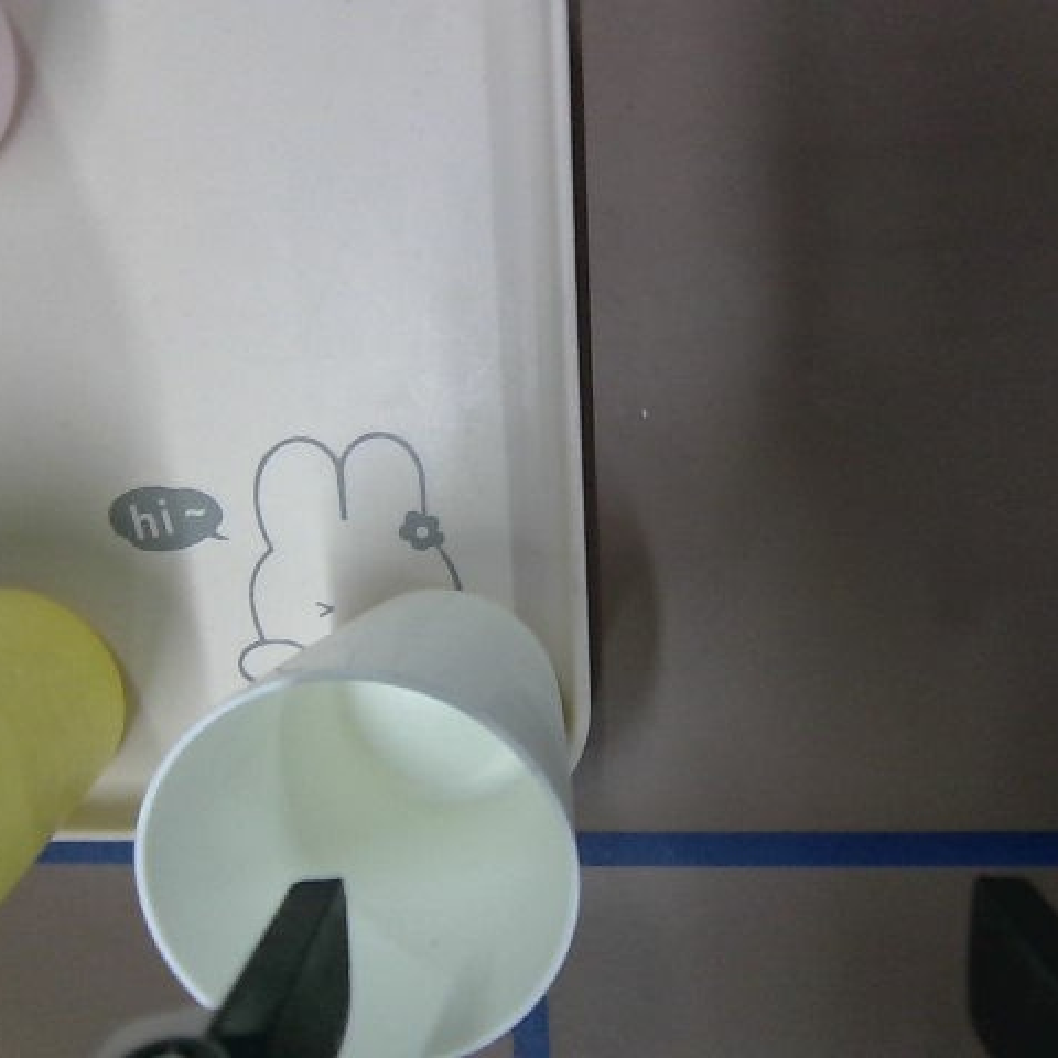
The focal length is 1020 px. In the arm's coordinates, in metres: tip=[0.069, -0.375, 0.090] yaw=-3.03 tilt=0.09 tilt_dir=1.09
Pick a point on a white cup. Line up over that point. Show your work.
White cup: at (395, 761)
Spot straight below the gripper: (662, 689)
Gap right in the picture ≈ -0.068 m
Gap up in the picture ≈ -0.018 m
Picture right, in the arm's axes = (cos(yaw), sin(yaw)) = (cos(-3.03), sin(-3.03)) = (-0.994, -0.111)
Picture up, in the arm's axes = (-sin(yaw), cos(yaw)) = (0.111, -0.994)
Move = gap right * picture right + gap up * picture up = -0.068 * (-0.994, -0.111) + (-0.018) * (0.111, -0.994) = (0.066, 0.025) m
Goal = tip + move = (0.069, -0.375) + (0.066, 0.025) = (0.135, -0.350) m
Length of the move = sqrt(0.066^2 + 0.025^2) = 0.071 m
Lined up before moving (within 0.02 m)? 0.071 >= 0.02, so no
